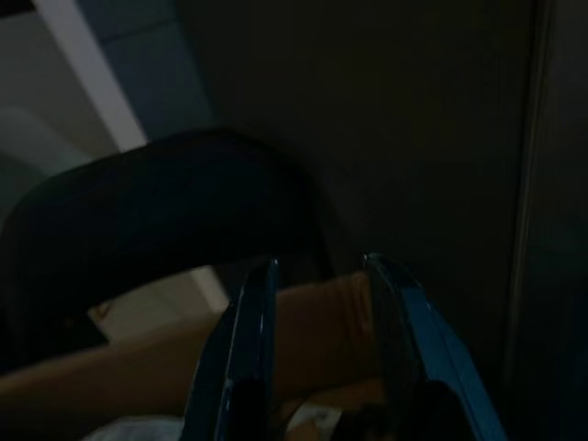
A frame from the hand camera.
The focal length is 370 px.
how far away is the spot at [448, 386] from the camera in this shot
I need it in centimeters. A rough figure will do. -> Depth: 7 centimeters.
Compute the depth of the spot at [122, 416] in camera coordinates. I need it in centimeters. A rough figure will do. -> The camera is 43 centimeters from the spot at [122, 416].
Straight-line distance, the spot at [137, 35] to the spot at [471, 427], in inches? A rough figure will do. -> Roughly 25 inches in a straight line.
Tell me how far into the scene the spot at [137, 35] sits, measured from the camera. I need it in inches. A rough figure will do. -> 22 inches or so.
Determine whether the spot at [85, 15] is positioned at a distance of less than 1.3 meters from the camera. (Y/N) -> Y
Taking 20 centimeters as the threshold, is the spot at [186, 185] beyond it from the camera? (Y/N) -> Y
